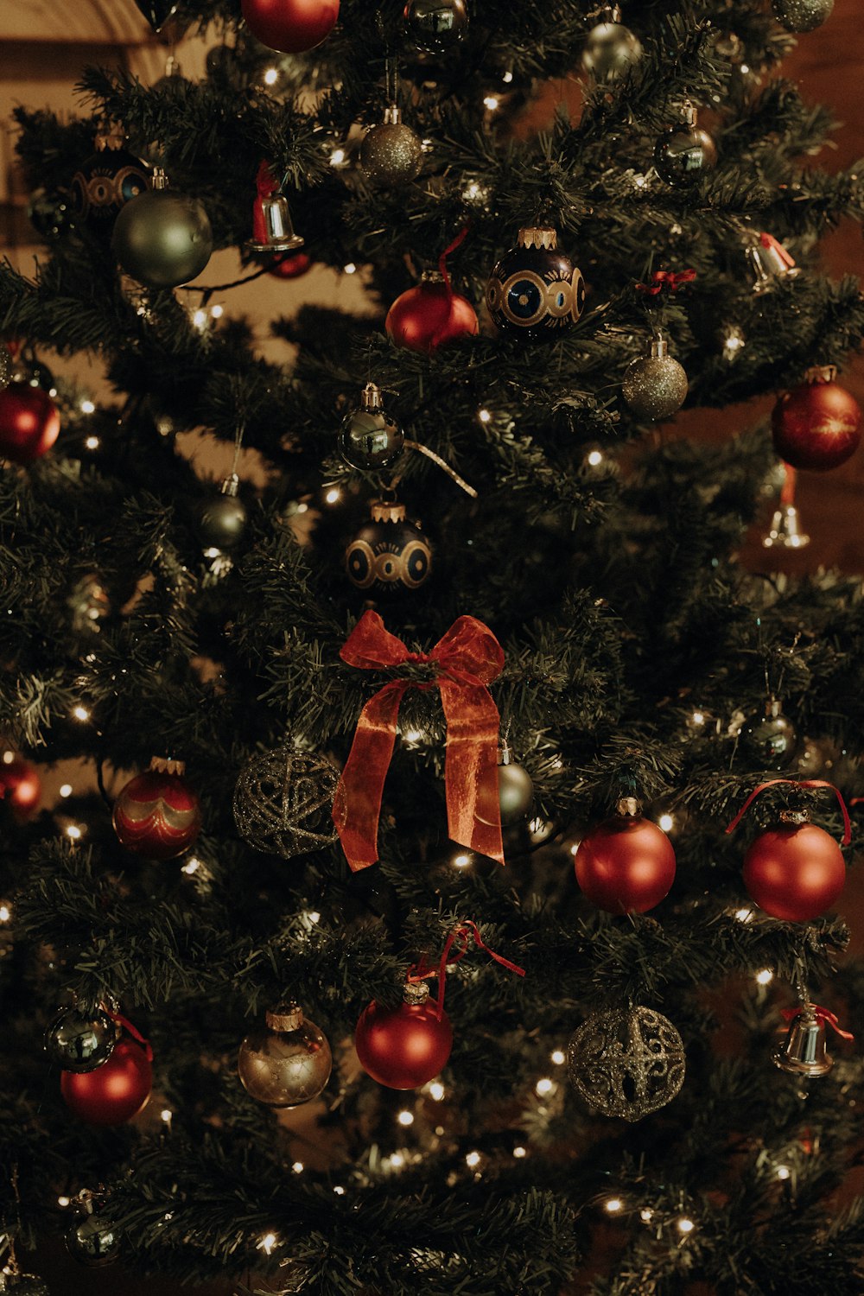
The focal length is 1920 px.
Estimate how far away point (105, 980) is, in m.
1.126
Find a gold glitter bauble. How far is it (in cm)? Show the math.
Location: (625, 1062)
Opposite edges: (568, 1060), (684, 1063)
Size in pixels = sqrt((684 - 568)**2 + (1063 - 1060)**2) = 116 px
Physical size ~ 7.1 cm
Distance from the camera = focal length * physical size / size in pixels = 1920 * 7.1 / 116 = 117.5 cm
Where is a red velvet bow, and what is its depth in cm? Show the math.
Location: (462, 736)
Opposite edges: (372, 863), (460, 617)
Size in pixels = sqrt((460 - 372)**2 + (863 - 617)**2) = 261 px
Physical size ~ 15.5 cm
Distance from the camera = focal length * physical size / size in pixels = 1920 * 15.5 / 261 = 114.0 cm
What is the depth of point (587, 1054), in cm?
117.9
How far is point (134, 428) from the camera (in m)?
1.370
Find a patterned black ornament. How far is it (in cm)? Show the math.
Location: (106, 183)
Opposite edges: (91, 231), (122, 135)
Size in pixels = sqrt((122 - 91)**2 + (231 - 135)**2) = 101 px
Physical size ~ 6.7 cm
Distance from the camera = focal length * physical size / size in pixels = 1920 * 6.7 / 101 = 127.4 cm
